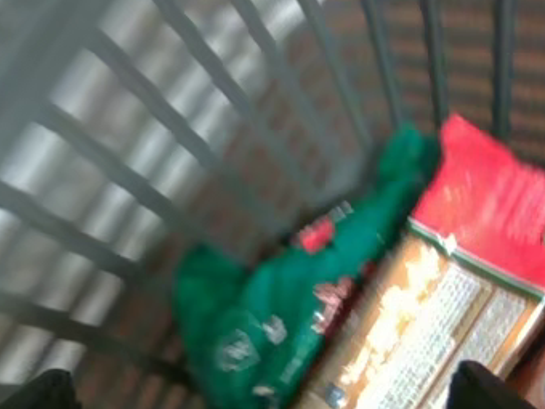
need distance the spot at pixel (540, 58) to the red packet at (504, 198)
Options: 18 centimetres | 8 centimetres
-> 8 centimetres
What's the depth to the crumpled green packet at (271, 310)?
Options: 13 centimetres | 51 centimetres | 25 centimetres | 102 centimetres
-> 25 centimetres
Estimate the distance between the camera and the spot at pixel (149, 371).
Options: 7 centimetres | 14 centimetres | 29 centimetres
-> 29 centimetres
